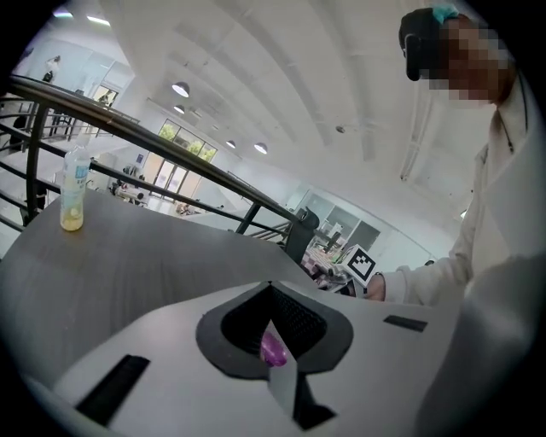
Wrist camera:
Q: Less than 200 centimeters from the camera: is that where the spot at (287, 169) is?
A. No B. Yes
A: A.
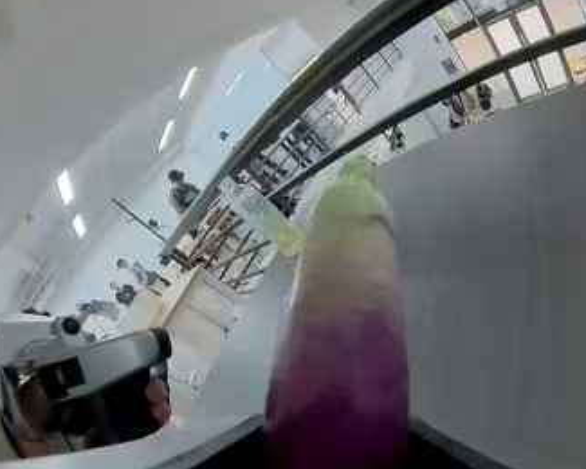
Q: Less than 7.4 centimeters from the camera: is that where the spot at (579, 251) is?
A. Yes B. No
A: B.
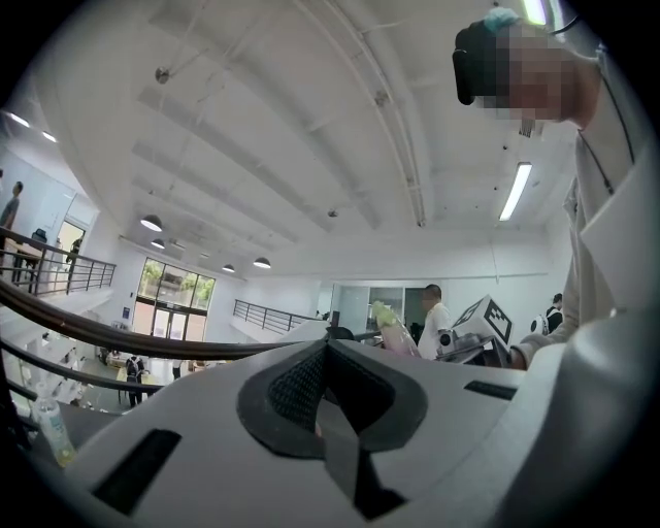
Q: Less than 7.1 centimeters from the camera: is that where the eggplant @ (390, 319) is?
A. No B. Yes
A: A.
